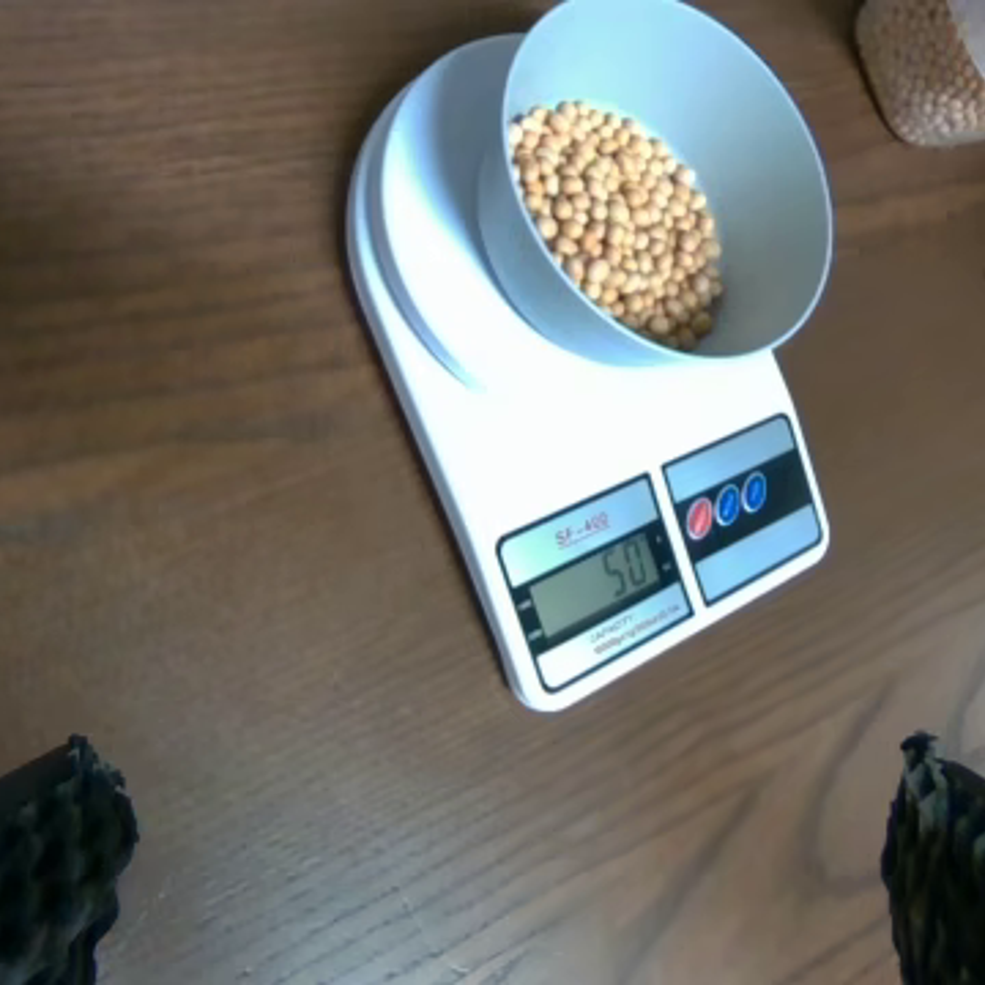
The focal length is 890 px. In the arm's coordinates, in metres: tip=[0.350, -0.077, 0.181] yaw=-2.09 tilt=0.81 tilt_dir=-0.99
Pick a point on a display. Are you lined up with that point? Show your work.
Display: pixel (614, 573)
Spot straight below the gripper: (229, 747)
Gap right in the picture ≈ 0.122 m
Gap up in the picture ≈ 0.059 m
Picture right, in the arm's axes = (cos(yaw), sin(yaw)) = (cos(-2.09), sin(-2.09)) = (-0.496, -0.868)
Picture up, in the arm's axes = (-sin(yaw), cos(yaw)) = (0.868, -0.496)
Move = gap right × picture right + gap up × picture up = 0.122 × (-0.496, -0.868) + 0.059 × (0.868, -0.496) = (-0.009, -0.135) m
Target = tip + move = (0.350, -0.077) + (-0.009, -0.135) = (0.341, -0.212) m
Length of the move = √((-0.009)² + (-0.135)²) = 0.135 m
Lined up (within 0.02 m)? 0.135 ≥ 0.02, so no
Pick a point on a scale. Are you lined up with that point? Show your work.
Scale: pixel (627, 491)
Spot straight below the gripper: (229, 747)
Gap right in the picture ≈ 0.125 m
Gap up in the picture ≈ 0.089 m
Picture right, in the arm's axes = (cos(yaw), sin(yaw)) = (cos(-2.09), sin(-2.09)) = (-0.496, -0.868)
Picture up, in the arm's axes = (-sin(yaw), cos(yaw)) = (0.868, -0.496)
Move = gap right × picture right + gap up × picture up = 0.125 × (-0.496, -0.868) + 0.089 × (0.868, -0.496) = (0.015, -0.153) m
Target = tip + move = (0.350, -0.077) + (0.015, -0.153) = (0.365, -0.230) m
Length of the move = √(0.015² + (-0.153)²) = 0.154 m
Lined up (within 0.02 m)? 0.154 ≥ 0.02, so no
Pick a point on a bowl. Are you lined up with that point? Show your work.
Bowl: pixel (633, 56)
Spot straight below the gripper: (229, 747)
Gap right in the picture ≈ 0.099 m
Gap up in the picture ≈ 0.225 m
Picture right, in the arm's axes = (cos(yaw), sin(yaw)) = (cos(-2.09), sin(-2.09)) = (-0.496, -0.868)
Picture up, in the arm's axes = (-sin(yaw), cos(yaw)) = (0.868, -0.496)
Move = gap right × picture right + gap up × picture up = 0.099 × (-0.496, -0.868) + 0.225 × (0.868, -0.496) = (0.146, -0.198) m
Target = tip + move = (0.350, -0.077) + (0.146, -0.198) = (0.496, -0.275) m
Length of the move = √(0.146² + (-0.198)²) = 0.246 m
Lined up (within 0.02 m)? 0.246 ≥ 0.02, so no
